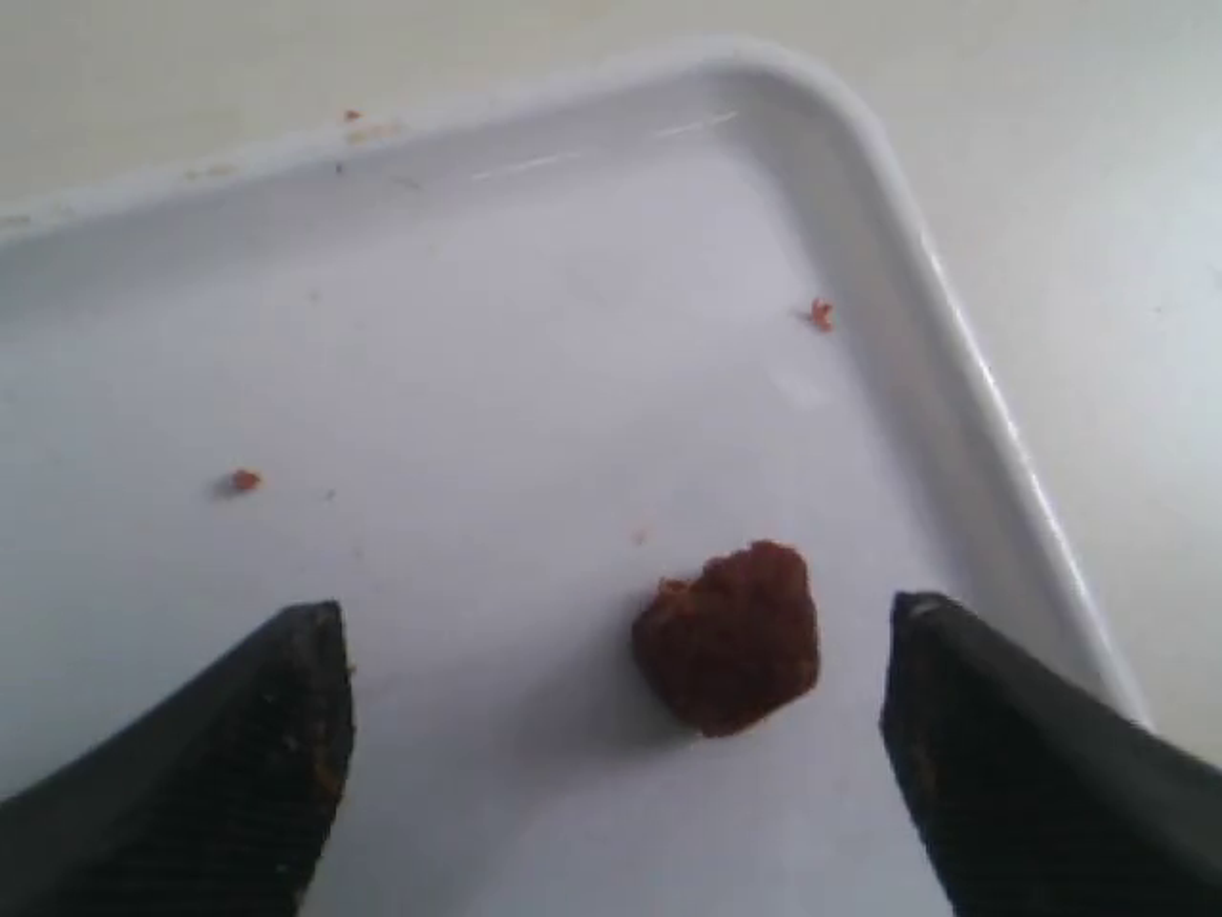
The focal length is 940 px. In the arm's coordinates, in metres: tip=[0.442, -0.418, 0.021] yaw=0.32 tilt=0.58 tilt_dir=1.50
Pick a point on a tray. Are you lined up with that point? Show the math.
Tray: pixel (499, 335)
Where the gripper would land: (557, 645)
Gap right in the picture ≈ -0.011 m
Gap up in the picture ≈ 0.055 m
Picture right, in the arm's axes = (cos(yaw), sin(yaw)) = (cos(0.32), sin(0.32)) = (0.949, 0.315)
Picture up, in the arm's axes = (-sin(yaw), cos(yaw)) = (-0.315, 0.949)
Move = gap right × picture right + gap up × picture up = -0.011 × (0.949, 0.315) + 0.055 × (-0.315, 0.949) = (-0.028, 0.049) m
Goal = tip + move = (0.442, -0.418) + (-0.028, 0.049) = (0.414, -0.369) m
Length of the move = √((-0.028)² + 0.049²) = 0.056 m
Lined up (within 0.02 m)? 0.056 ≥ 0.02, so no
